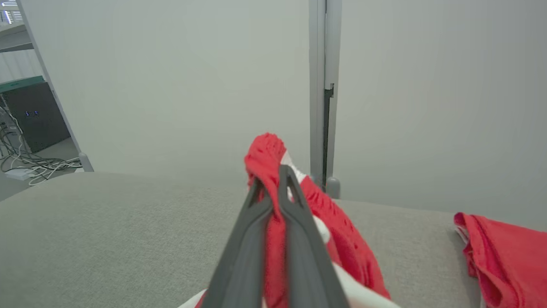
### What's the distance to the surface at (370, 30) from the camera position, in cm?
about 48.4 centimetres

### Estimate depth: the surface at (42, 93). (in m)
about 1.702 metres

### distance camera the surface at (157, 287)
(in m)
about 0.248 metres

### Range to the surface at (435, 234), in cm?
about 29.6 centimetres

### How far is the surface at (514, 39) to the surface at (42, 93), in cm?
about 252.6 centimetres

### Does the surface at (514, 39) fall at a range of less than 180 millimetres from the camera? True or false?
false

